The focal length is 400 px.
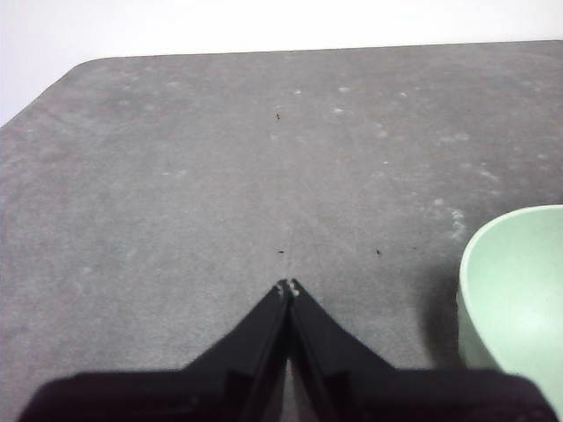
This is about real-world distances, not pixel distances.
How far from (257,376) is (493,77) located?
63.6cm

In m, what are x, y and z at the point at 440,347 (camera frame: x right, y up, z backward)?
(0.094, -0.081, -0.239)

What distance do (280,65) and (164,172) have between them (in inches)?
13.77

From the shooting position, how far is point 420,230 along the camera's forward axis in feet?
1.057

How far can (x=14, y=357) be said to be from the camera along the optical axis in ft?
0.808

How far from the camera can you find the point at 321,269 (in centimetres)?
29.3

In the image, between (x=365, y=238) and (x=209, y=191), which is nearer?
(x=365, y=238)

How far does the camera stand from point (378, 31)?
2.360ft

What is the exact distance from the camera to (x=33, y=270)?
30.5 centimetres

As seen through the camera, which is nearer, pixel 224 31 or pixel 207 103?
pixel 207 103

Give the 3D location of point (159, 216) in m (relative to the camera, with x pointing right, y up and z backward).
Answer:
(-0.106, -0.005, -0.352)

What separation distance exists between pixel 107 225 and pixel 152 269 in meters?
0.074

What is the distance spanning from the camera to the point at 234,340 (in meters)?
0.090

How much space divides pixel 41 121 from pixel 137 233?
11.78 inches

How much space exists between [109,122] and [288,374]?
41.3 cm

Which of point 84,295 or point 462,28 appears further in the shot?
point 462,28

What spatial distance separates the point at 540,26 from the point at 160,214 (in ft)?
2.465

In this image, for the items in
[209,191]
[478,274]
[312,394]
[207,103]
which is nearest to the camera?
[312,394]

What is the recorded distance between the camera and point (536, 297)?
0.230 meters

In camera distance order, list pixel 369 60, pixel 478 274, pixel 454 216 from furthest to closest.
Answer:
pixel 369 60, pixel 454 216, pixel 478 274

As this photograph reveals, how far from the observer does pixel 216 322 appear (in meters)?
0.260

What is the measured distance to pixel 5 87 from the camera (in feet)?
2.496

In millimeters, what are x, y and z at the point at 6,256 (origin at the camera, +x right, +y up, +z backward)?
(-215, -36, -319)
